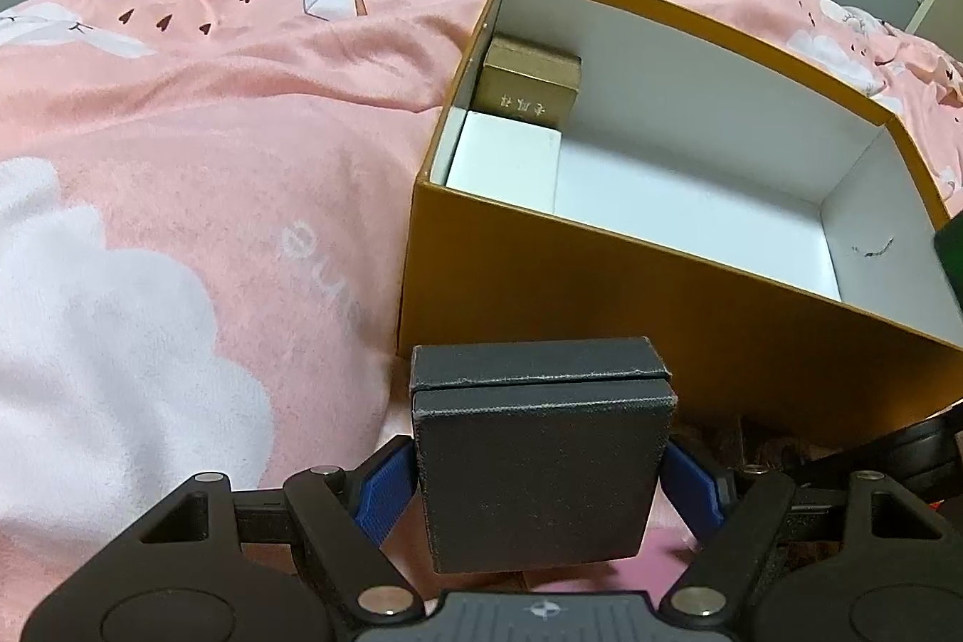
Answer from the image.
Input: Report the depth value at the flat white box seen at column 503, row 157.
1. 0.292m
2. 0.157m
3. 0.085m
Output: 1
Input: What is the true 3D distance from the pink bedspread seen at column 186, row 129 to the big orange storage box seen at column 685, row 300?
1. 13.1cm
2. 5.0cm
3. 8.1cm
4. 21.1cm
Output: 4
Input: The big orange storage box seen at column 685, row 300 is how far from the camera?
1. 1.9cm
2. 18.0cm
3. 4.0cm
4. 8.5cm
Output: 2
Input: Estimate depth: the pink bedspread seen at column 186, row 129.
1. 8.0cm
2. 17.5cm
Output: 2
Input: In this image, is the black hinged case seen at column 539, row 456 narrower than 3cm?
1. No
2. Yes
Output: 1
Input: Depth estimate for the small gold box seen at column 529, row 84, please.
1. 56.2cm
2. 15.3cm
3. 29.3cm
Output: 3
